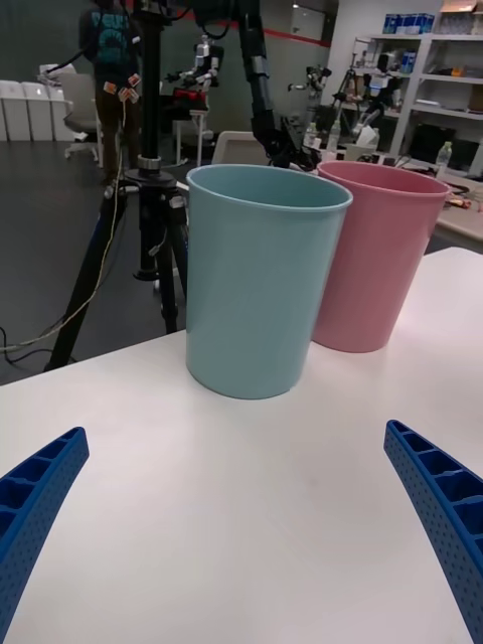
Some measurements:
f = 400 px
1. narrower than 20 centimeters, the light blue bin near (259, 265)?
yes
